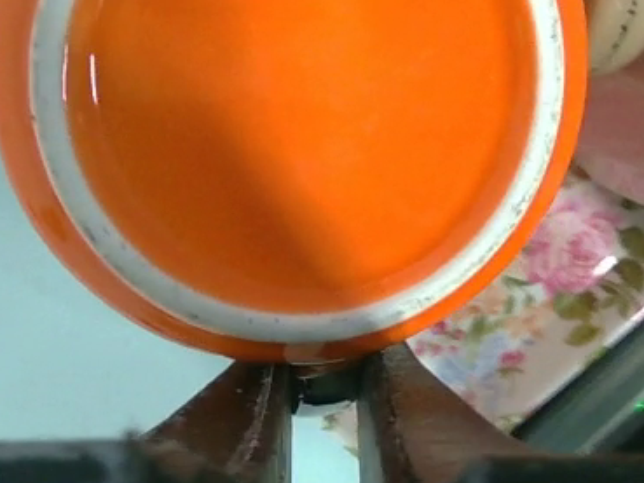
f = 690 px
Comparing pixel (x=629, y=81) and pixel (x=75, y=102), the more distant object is pixel (x=629, y=81).
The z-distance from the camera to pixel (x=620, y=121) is 15.2 cm.
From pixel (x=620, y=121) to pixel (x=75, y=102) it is 11.7 cm.
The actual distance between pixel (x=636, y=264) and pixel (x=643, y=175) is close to 5.5 cm.
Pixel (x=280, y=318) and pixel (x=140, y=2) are 4.7 cm apart.
